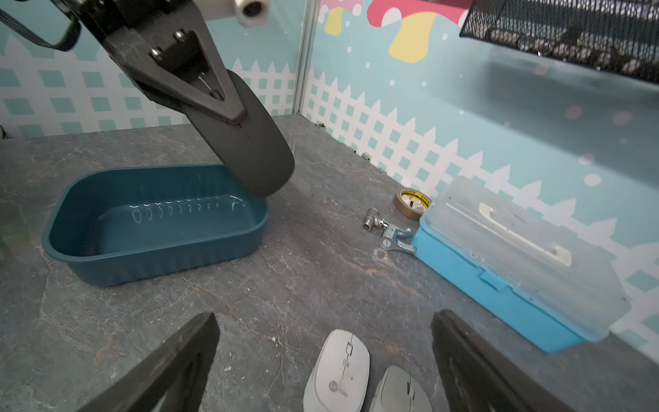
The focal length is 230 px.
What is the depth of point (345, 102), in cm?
77.3
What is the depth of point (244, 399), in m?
0.237
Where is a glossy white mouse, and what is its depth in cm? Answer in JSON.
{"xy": [335, 391], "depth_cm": 23.5}
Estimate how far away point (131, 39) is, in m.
0.161
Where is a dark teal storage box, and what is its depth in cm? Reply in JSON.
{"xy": [138, 222], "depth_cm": 36.3}
